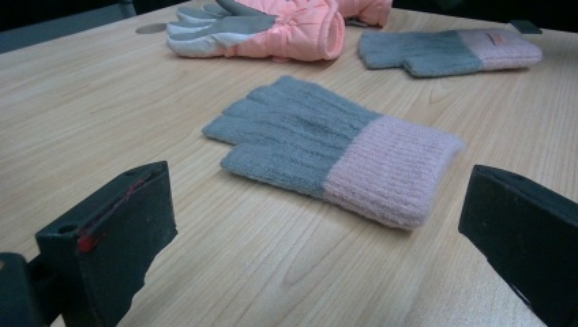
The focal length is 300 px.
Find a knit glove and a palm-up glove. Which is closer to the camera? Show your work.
Knit glove: at (342, 153), depth ≈ 17.4 cm
Palm-up glove: at (296, 30), depth ≈ 27.9 cm
Compare the depths: 17.4 < 27.9
Closer: knit glove
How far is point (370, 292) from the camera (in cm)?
12.6
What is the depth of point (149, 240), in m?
0.079
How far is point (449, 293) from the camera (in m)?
0.124
